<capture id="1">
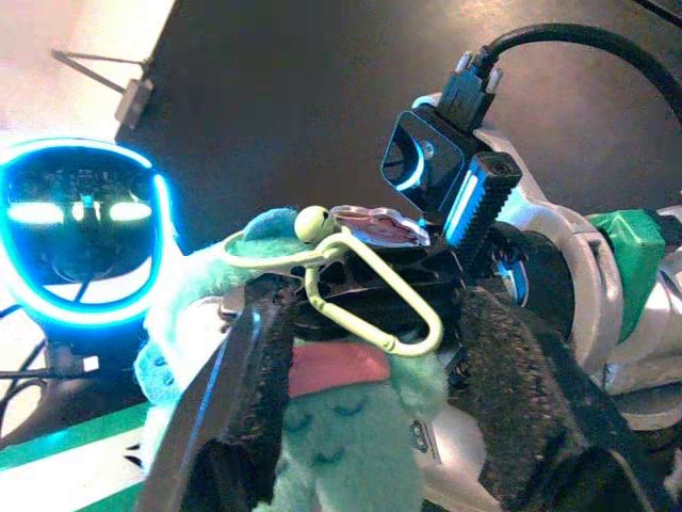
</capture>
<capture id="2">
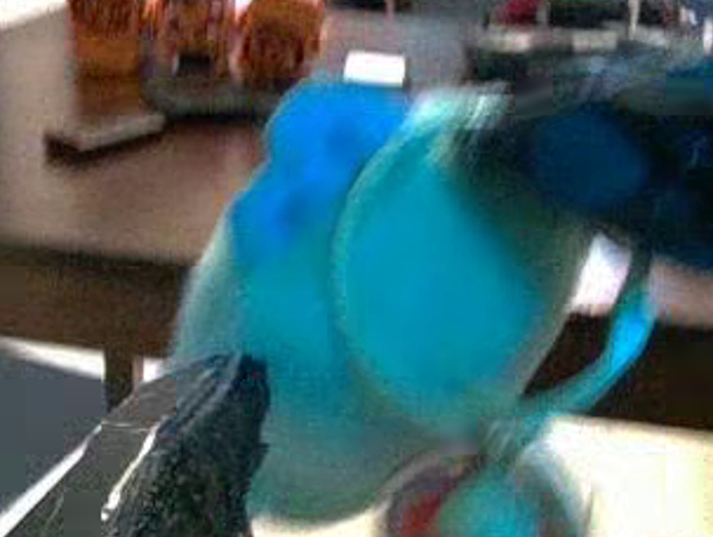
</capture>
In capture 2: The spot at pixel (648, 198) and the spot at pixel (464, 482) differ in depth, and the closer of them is the spot at pixel (648, 198).
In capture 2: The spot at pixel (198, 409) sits 3.8 in from the camera.
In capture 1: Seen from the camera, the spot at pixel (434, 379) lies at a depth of 4.6 in.
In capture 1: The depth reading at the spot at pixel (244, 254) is 4.6 in.
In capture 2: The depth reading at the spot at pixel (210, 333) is 5.4 in.
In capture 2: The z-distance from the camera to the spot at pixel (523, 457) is 5.7 in.
